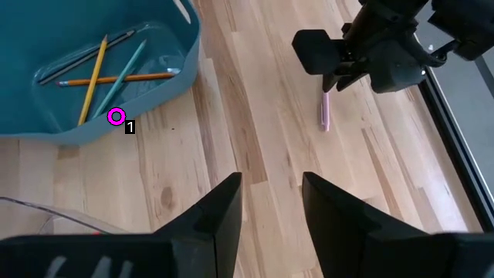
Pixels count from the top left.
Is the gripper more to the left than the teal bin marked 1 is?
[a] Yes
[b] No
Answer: b
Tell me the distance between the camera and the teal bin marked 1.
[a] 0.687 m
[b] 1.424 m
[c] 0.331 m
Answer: c
